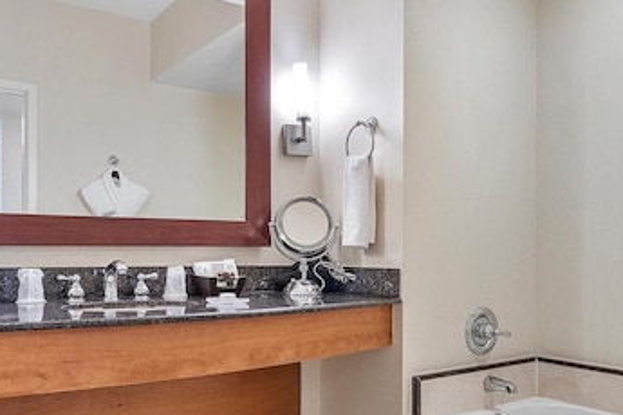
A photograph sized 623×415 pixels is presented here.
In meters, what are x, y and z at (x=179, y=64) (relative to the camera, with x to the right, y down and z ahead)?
(-0.50, -0.54, 2.38)

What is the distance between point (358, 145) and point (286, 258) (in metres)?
0.56

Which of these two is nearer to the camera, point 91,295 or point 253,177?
point 91,295

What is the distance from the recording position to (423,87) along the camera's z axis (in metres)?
2.32

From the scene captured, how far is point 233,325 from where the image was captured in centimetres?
178

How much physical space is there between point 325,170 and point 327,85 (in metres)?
0.36

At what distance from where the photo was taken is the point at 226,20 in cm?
250

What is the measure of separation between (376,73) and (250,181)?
2.16 feet

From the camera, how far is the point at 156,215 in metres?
2.27

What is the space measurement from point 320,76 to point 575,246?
132cm

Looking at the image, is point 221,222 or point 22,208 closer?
point 22,208

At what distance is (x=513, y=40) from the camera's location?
2.64 metres

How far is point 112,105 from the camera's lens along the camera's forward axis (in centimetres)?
222

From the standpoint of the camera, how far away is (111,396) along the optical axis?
79.2 inches

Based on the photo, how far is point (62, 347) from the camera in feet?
4.97

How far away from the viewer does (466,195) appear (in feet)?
7.95

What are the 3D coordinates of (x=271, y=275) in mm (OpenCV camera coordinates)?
(-161, 284, 2490)

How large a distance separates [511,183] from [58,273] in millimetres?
1825

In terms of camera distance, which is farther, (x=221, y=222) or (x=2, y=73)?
(x=221, y=222)

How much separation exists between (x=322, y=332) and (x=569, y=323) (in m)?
1.19

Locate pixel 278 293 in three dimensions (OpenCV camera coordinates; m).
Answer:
(-0.13, 0.35, 2.45)
